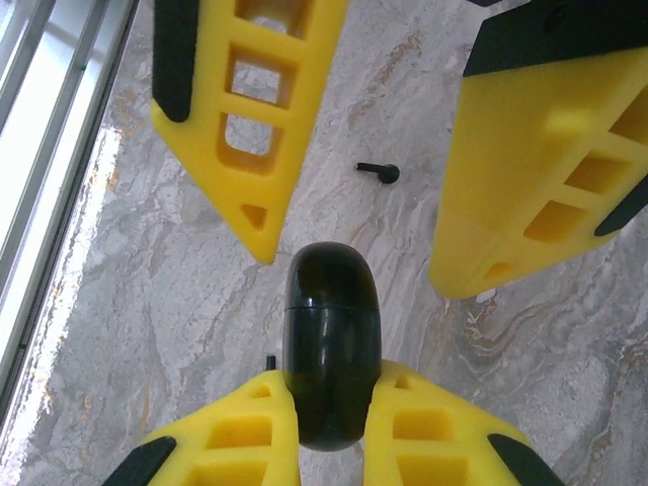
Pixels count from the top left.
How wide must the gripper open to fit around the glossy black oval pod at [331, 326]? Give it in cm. 2.0
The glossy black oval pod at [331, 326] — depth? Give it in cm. 8.0
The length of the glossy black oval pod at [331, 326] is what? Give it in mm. 44
